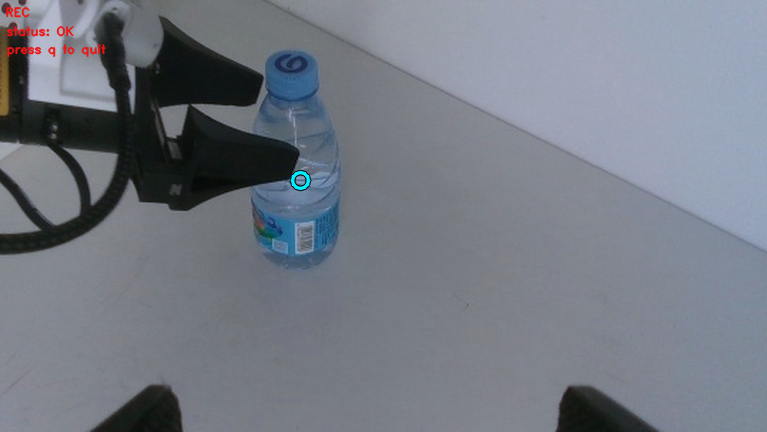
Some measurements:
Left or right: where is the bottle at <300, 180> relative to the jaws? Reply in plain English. I'm going with left.
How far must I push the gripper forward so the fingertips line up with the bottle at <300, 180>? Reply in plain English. Roughly 30.6 centimetres.
